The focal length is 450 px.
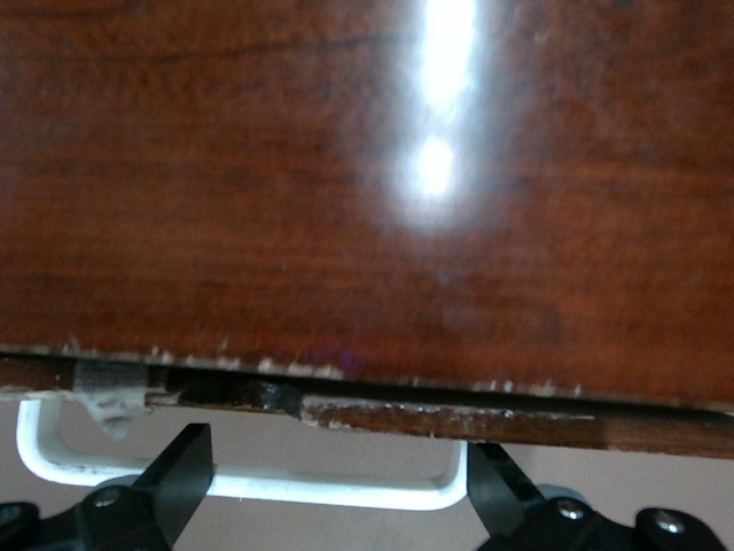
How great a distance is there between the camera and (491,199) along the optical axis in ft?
0.37

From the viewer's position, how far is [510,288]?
0.11 m

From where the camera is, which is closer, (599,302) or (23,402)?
(599,302)

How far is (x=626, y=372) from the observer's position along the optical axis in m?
0.11

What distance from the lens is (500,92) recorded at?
116 millimetres

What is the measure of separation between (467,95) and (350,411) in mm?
88

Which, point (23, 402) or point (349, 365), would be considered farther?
point (23, 402)

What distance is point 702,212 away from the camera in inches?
4.50

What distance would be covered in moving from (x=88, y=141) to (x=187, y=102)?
1.04 inches

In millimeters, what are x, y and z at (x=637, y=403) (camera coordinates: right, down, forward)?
(67, 31, 111)

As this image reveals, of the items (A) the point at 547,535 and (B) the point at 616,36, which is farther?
(B) the point at 616,36

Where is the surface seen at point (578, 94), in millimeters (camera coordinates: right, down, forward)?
(55, -49, 117)

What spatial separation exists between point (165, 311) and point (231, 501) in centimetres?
24.8

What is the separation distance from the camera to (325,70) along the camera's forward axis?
116 mm

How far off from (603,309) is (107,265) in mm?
122

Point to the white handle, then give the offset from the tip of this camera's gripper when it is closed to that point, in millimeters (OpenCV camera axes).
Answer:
(247, 482), offset (-55, 45, 71)

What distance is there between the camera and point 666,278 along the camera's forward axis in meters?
0.11

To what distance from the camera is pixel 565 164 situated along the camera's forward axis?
114mm
